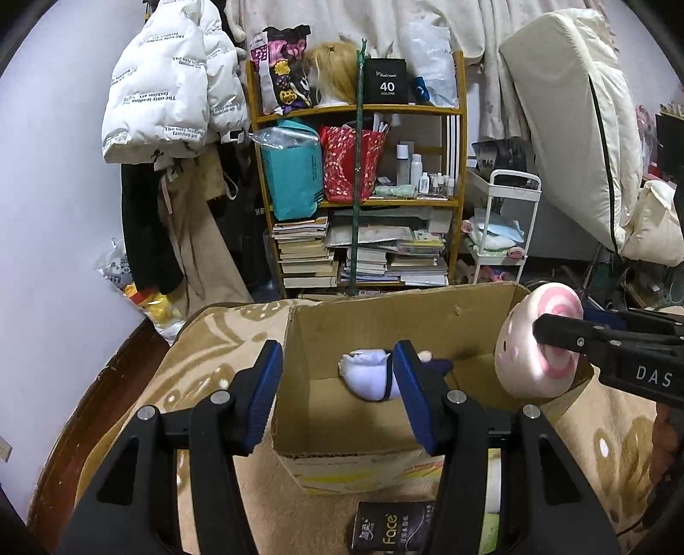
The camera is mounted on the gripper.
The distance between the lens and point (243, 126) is 677 mm.
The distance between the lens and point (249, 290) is 1038 mm.
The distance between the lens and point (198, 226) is 810 mm.
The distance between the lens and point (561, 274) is 1001 mm.
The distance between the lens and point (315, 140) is 736 mm.
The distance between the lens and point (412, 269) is 1004 mm.
